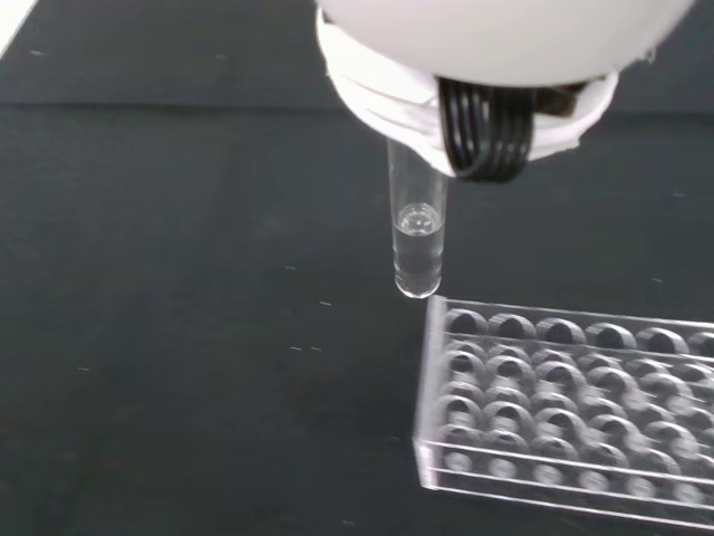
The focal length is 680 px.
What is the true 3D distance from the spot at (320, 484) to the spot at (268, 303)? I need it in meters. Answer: It comes to 0.134 meters.
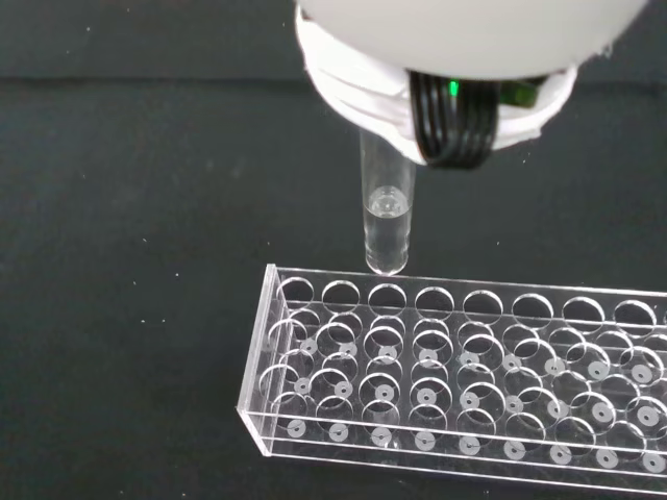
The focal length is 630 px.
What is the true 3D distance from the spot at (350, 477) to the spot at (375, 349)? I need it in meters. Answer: It comes to 0.077 meters.
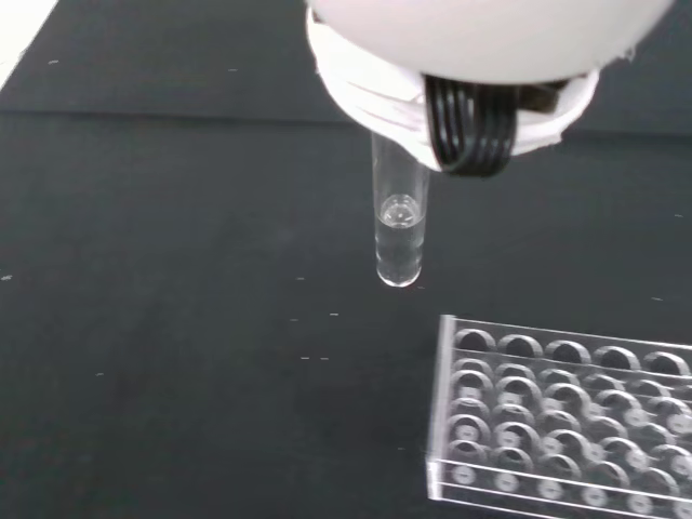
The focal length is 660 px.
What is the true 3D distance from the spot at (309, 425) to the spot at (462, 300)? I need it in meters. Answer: It comes to 0.138 meters.
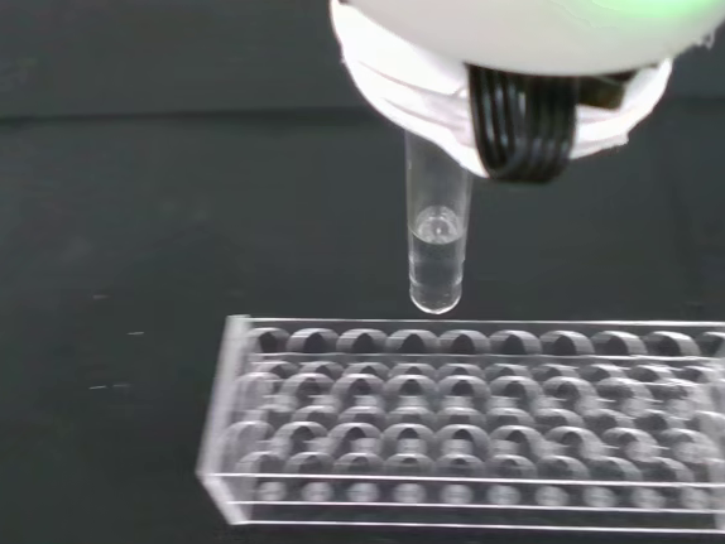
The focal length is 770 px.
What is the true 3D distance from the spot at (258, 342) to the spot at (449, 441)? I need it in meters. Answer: It comes to 0.125 meters.
